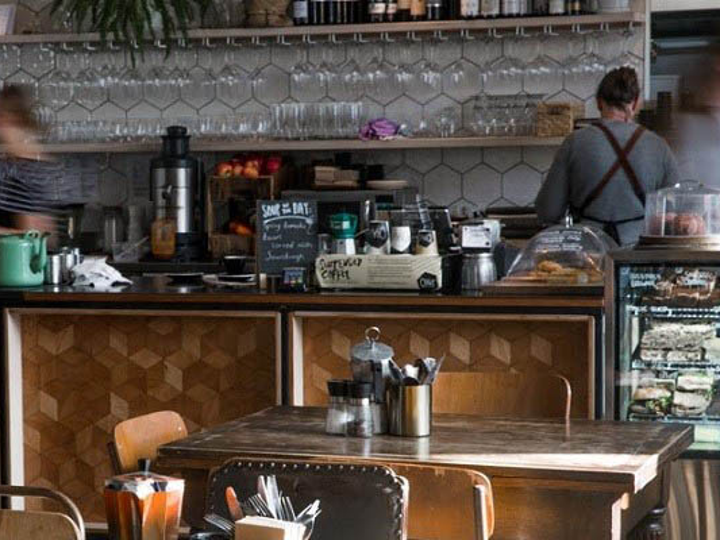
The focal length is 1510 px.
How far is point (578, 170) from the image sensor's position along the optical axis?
6.26m

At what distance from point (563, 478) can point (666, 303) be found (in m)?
1.69

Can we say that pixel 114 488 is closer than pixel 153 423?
Yes

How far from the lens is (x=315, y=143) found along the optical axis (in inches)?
299

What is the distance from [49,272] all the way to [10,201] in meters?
2.84

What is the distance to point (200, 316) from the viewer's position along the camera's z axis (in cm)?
519

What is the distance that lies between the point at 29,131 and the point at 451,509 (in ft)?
19.5

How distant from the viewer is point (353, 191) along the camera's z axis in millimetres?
7514

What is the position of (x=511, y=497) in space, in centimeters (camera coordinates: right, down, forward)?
(30, 46, 304)

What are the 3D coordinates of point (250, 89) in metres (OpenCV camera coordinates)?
(-0.58, -0.96, 8.04)

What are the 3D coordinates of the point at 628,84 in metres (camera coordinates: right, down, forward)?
(1.11, -0.77, 6.27)

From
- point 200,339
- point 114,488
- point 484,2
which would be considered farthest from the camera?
point 484,2

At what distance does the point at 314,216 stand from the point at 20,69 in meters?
3.64

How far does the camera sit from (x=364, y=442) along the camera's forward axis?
129 inches

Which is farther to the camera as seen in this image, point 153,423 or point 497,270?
point 497,270

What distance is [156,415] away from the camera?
11.3ft

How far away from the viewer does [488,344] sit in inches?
197

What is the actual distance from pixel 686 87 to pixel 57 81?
3387 mm

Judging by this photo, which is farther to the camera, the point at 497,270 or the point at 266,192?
the point at 266,192

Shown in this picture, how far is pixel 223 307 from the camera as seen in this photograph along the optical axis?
5.11 metres

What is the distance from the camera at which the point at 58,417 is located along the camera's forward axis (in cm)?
538

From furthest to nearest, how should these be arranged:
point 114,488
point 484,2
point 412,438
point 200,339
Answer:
point 484,2 → point 200,339 → point 412,438 → point 114,488

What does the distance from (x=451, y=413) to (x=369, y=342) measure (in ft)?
1.51
